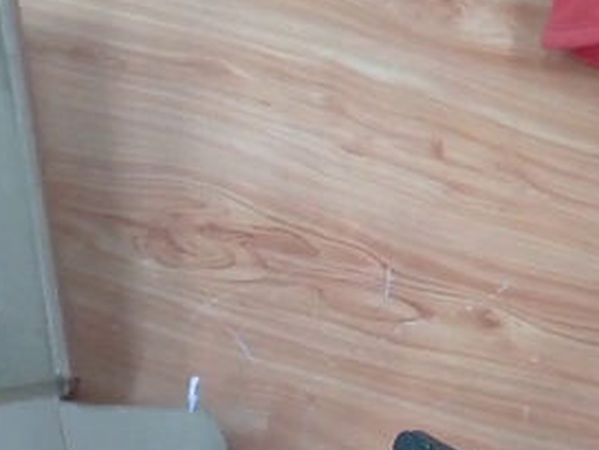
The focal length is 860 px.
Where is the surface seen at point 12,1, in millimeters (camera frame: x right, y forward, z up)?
(-117, 347, 91)

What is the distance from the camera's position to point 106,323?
0.368 m

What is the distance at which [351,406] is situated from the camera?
370 mm

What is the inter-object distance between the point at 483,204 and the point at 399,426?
0.111m

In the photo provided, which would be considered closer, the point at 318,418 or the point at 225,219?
the point at 318,418

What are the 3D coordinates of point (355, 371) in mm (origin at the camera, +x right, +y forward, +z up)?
(24, 376, -64)

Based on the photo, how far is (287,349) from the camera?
1.231 ft

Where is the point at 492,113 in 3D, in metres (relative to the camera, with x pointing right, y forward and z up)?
(0.088, 0.433, 0.050)

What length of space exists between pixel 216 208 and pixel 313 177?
47 mm

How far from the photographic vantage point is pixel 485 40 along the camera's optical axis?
447mm

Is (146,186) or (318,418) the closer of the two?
(318,418)

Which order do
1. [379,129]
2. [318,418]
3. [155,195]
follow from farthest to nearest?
[379,129] > [155,195] > [318,418]

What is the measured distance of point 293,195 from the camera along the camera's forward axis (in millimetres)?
403

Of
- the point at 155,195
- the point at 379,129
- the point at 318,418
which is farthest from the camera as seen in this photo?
the point at 379,129

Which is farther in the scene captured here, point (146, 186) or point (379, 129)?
point (379, 129)

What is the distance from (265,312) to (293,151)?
7.9 cm

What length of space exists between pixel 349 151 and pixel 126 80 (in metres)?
0.110

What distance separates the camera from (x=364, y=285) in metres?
0.392

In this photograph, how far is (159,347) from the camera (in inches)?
14.45

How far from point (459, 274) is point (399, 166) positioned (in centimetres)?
5.7

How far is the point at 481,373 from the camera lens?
0.384 meters

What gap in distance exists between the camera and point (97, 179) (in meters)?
0.392

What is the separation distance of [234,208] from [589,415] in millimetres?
177
